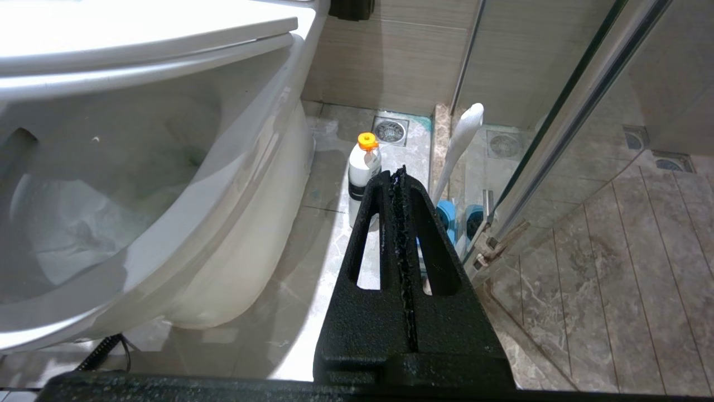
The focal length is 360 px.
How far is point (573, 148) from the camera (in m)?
0.30
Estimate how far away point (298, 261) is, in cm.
78.2
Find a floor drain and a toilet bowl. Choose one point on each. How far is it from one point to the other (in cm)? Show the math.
Floor drain: at (387, 127), depth: about 99.6 cm
Toilet bowl: at (157, 146), depth: about 61.7 cm
Gap across the image: about 44.1 cm
Depth gap = 99.6 - 61.7 = 37.9 cm
Straight-line distance = sqrt(gap across the image^2 + depth gap^2) = sqrt(44.1^2 + 37.9^2) = 58.1 cm
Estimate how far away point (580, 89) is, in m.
0.27
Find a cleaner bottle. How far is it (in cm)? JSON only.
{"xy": [365, 157], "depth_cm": 63.3}
